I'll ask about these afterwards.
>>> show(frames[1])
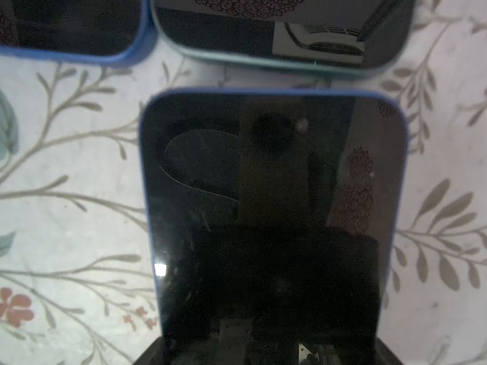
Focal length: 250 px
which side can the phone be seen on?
Right
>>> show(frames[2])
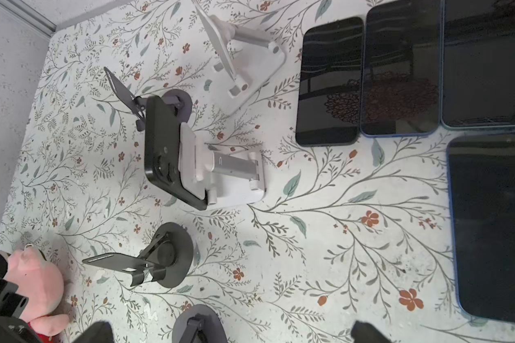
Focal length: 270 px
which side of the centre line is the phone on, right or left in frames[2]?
Right
